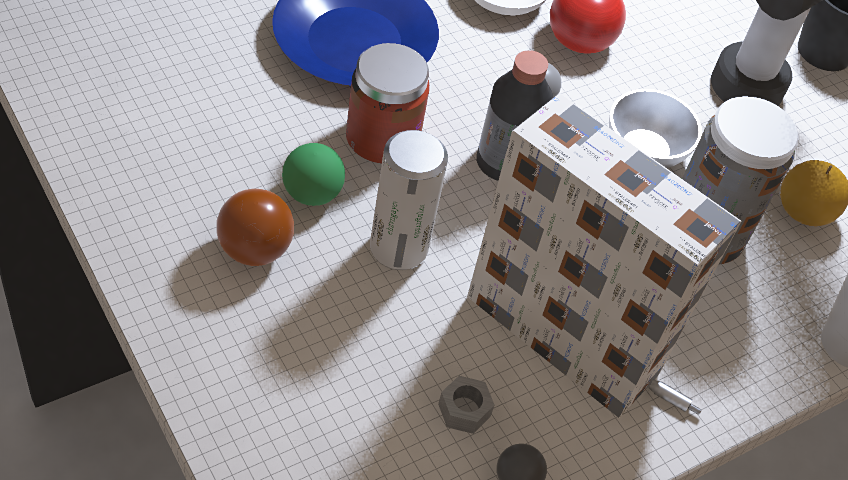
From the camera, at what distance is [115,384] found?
6.743 feet

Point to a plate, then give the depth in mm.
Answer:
(350, 31), 1264 mm

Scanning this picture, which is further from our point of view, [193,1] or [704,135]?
[193,1]

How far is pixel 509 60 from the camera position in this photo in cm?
127.4

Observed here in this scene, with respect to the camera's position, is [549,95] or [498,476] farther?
[549,95]

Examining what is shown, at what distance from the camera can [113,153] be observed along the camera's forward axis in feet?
3.720

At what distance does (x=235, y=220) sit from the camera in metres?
1.031

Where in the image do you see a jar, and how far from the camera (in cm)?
(386, 97), 109.3 cm

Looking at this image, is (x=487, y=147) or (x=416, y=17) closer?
(x=487, y=147)

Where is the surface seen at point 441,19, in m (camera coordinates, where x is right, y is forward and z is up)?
(0.018, 1.298, 0.232)

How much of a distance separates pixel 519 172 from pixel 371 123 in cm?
22.7

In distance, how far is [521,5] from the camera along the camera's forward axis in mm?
1321

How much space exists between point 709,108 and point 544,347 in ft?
1.215

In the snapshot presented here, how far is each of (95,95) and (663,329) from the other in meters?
0.589

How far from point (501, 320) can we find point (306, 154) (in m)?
0.226

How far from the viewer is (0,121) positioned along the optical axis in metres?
1.494

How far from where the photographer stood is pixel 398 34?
4.168 feet

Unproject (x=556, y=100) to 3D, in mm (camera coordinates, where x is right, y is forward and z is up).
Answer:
(101, 938, 106)

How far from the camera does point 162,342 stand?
40.15 inches
